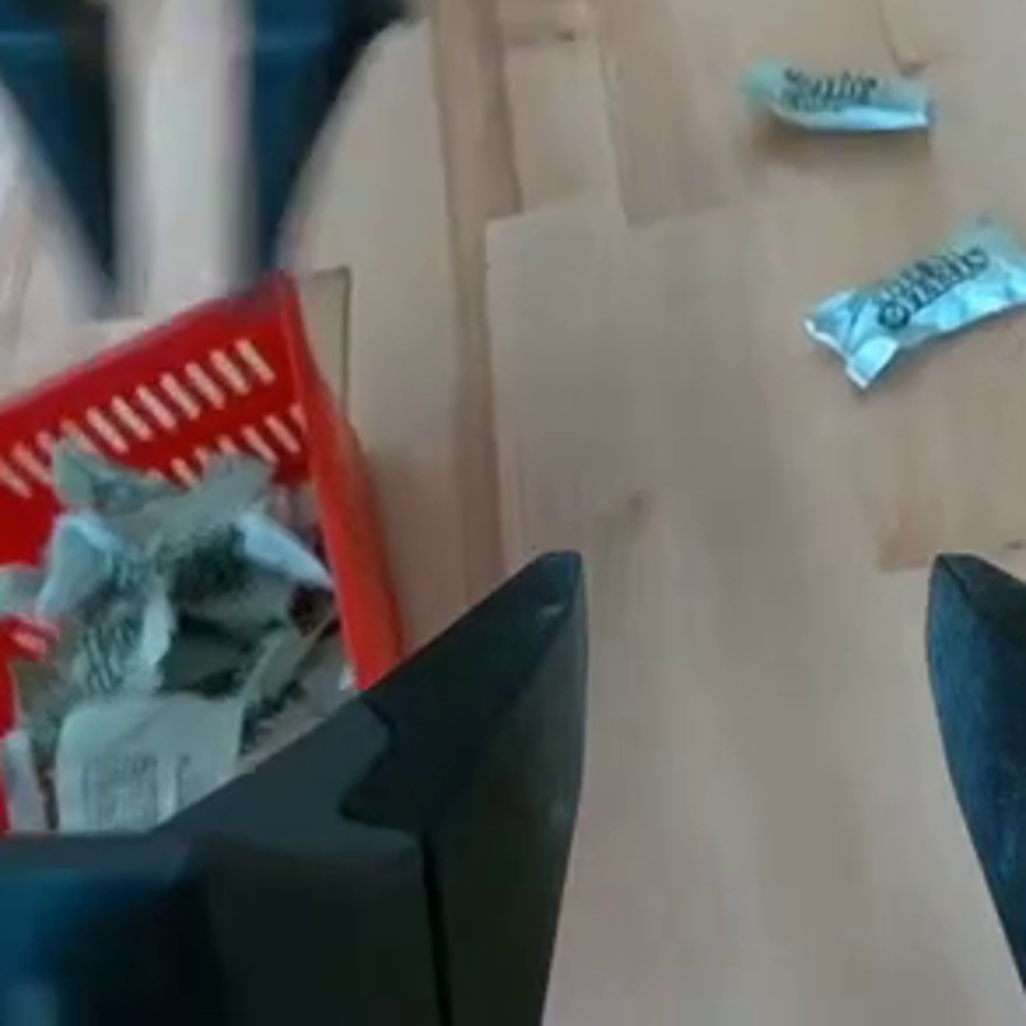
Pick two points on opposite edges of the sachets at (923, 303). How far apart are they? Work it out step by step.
Physical span ≈ 5.2 cm
Endpoints: (830, 350), (1024, 253)
Span in pixels = √((1024 − 830)² + (350 − 253)²) = 217 px
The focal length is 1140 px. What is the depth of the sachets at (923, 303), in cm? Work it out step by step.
Distance from the camera = focal length × physical span ÷ span in pixels = 1140 × 5.2 ÷ 217 = 27.3 cm
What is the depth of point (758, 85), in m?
0.326
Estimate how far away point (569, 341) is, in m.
0.310
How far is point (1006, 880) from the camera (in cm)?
8.8
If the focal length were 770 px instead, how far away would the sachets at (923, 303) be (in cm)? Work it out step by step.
Distance from the camera = focal length × physical span ÷ span in pixels = 770 × 5.2 ÷ 217 = 18.5 cm
